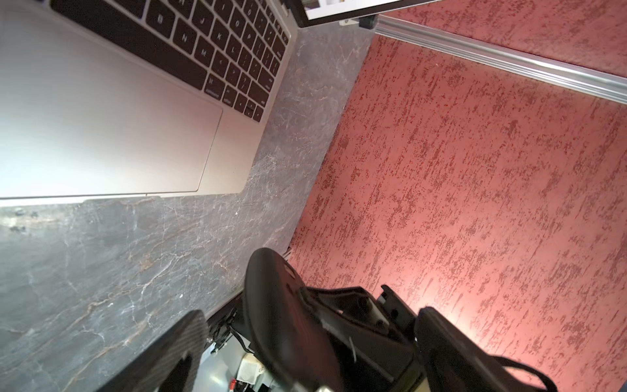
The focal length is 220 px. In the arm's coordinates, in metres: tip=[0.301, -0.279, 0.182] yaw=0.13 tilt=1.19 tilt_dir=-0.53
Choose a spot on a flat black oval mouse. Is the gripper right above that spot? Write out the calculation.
Flat black oval mouse: pixel (281, 322)
Spot straight below the gripper: (69, 170)
Offset right in the picture ≈ -0.007 m (as if seen from straight overhead; perspective puts the point's pixel right of the landing spot)
Offset up in the picture ≈ -0.002 m
Picture right, in the arm's axes = (cos(yaw), sin(yaw)) = (cos(0.13), sin(0.13)) = (0.992, 0.130)
Picture up, in the arm's axes = (-sin(yaw), cos(yaw)) = (-0.130, 0.992)
Move = offset right · picture right + offset up · picture up = -0.007 · (0.992, 0.130) + (-0.002) · (-0.130, 0.992) = (-0.007, -0.003) m
New position = tip + move = (0.301, -0.279) + (-0.007, -0.003) = (0.294, -0.282) m
Distance to move = √((-0.007)² + (-0.003)²) = 0.008 m
Lined up (within 0.02 m)? 0.008 < 0.02, so yes
